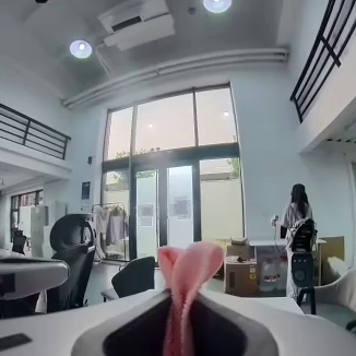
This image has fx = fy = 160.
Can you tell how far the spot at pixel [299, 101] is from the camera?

around 2.94 m

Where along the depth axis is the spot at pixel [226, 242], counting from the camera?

around 3.13 m

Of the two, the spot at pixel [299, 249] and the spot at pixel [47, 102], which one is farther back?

the spot at pixel [47, 102]

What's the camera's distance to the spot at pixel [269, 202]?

around 2.88 m

